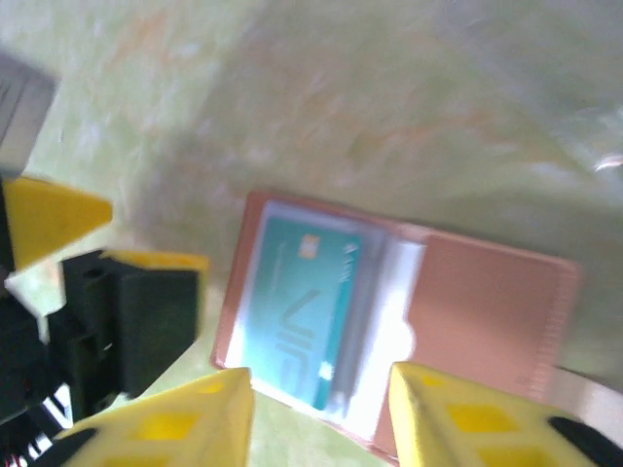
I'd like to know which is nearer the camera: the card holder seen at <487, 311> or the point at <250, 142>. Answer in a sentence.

The nearer to the camera, of the card holder seen at <487, 311> and the point at <250, 142>, is the card holder seen at <487, 311>.

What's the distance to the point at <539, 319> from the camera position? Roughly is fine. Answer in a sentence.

The camera's distance to the point at <539, 319> comes out to 151mm.

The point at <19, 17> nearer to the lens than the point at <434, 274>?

No

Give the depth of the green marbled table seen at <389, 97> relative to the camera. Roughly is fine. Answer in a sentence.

The camera's distance to the green marbled table seen at <389, 97> comes out to 187mm.

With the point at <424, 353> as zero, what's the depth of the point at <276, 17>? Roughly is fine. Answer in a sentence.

The extra depth of the point at <276, 17> over the point at <424, 353> is 55mm.

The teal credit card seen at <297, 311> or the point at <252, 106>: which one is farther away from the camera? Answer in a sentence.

Between the teal credit card seen at <297, 311> and the point at <252, 106>, the more distant from the lens is the point at <252, 106>.

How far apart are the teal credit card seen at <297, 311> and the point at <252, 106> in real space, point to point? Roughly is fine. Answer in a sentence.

The distance separating the teal credit card seen at <297, 311> and the point at <252, 106> is roughly 124mm.

